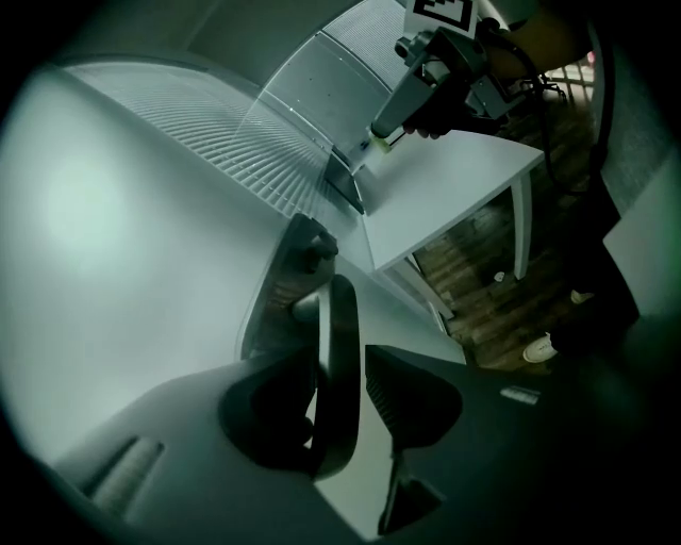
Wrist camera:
**Question:** From where this photo was taken, how far away is the point at column 459, row 167 in centimeters? Use a full sentence.
**Answer:** The distance between the lens and the point at column 459, row 167 is 37.9 cm.

**Question:** Is the point at column 348, row 126 nearer than 390 cm to the camera or not? Write 1 for yes and 0 for no.
**Answer:** 1

**Question:** The point at column 237, row 257 is it farther from camera than the point at column 343, row 246? Write 1 for yes and 0 for no.
**Answer:** 0

**Question:** How far off is the point at column 203, row 224 from whoever took this picture in centimeters? Use a full sentence.
**Answer:** The camera's distance to the point at column 203, row 224 comes out to 17.3 cm.

**Question:** which of the point at column 439, row 151 and the point at column 272, row 224 does the camera see from farther away
Use a full sentence.
**Answer:** Ranking the point at column 439, row 151 and the point at column 272, row 224 by depth, the farther comes out as the point at column 439, row 151.

